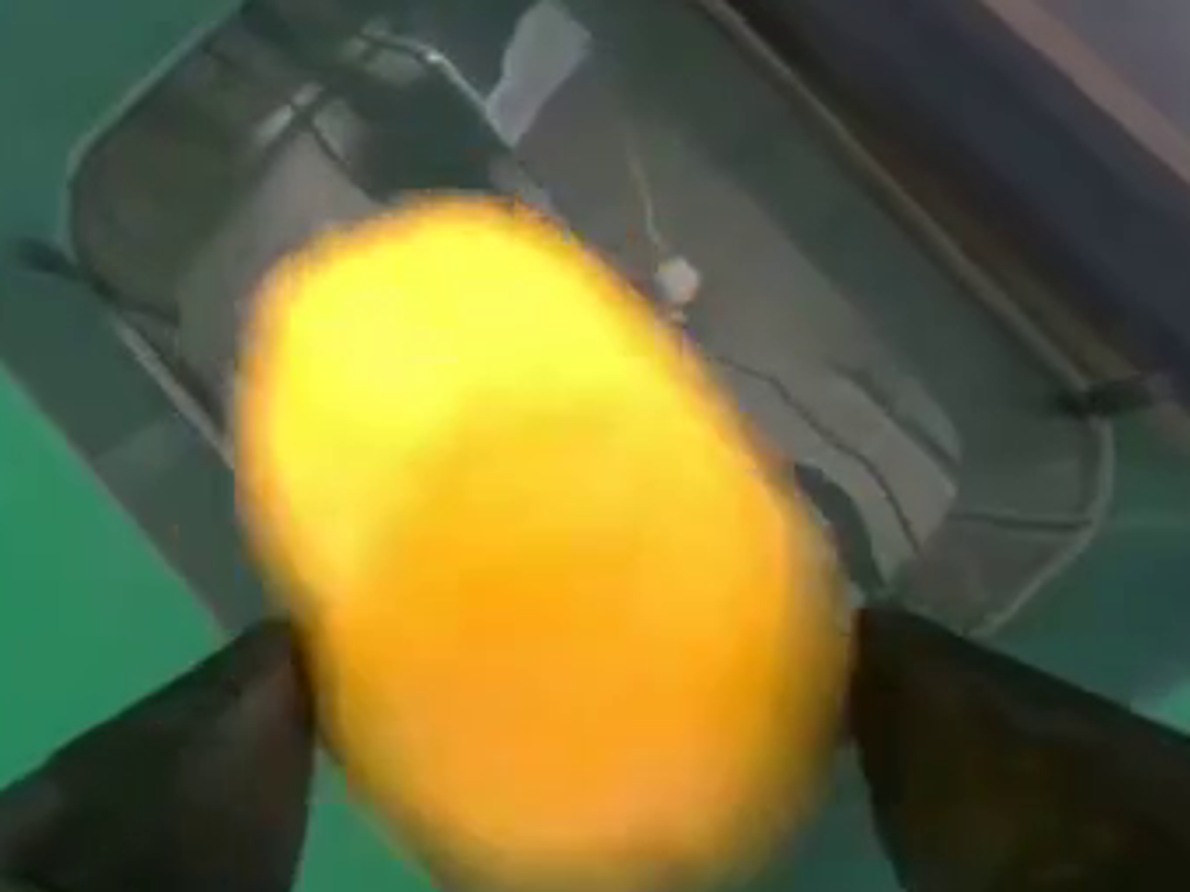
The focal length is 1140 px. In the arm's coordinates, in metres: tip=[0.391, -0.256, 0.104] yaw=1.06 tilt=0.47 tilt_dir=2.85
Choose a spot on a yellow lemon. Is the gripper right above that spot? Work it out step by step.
Yellow lemon: pixel (540, 547)
Going straight down, the gripper lands at: (560, 669)
Offset right in the picture ≈ -0.002 m
Offset up in the picture ≈ 0.012 m
Picture right, in the arm's axes = (cos(yaw), sin(yaw)) = (cos(1.06), sin(1.06)) = (0.489, 0.872)
Picture up, in the arm's axes = (-sin(yaw), cos(yaw)) = (-0.872, 0.489)
Move = offset right × picture right + offset up × picture up = -0.002 × (0.489, 0.872) + 0.012 × (-0.872, 0.489) = (-0.011, 0.004) m
Goal = tip + move = (0.391, -0.256) + (-0.011, 0.004) = (0.380, -0.252) m
Length of the move = √((-0.011)² + 0.004²) = 0.012 m
Lined up (within 0.02 m)? 0.012 < 0.02, so yes
